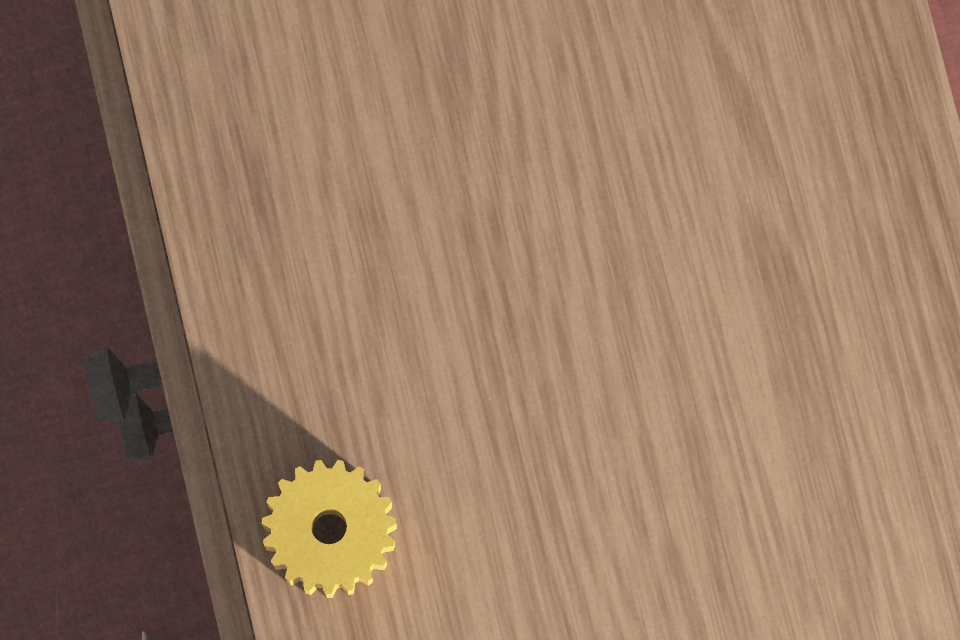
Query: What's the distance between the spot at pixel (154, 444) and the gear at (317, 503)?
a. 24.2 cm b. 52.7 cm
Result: a
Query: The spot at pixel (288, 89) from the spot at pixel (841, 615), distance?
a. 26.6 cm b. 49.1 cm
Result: a
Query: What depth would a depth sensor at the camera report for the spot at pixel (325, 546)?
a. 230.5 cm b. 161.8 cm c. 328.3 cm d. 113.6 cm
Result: d
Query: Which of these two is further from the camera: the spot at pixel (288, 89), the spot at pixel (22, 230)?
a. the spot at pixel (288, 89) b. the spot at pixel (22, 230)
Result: b
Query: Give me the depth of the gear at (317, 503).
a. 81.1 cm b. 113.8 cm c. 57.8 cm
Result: b
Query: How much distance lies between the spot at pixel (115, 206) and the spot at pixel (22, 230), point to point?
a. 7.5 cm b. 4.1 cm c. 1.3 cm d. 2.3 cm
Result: b
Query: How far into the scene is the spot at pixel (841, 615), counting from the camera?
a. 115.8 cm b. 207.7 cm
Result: a
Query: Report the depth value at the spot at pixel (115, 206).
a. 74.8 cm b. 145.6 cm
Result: b
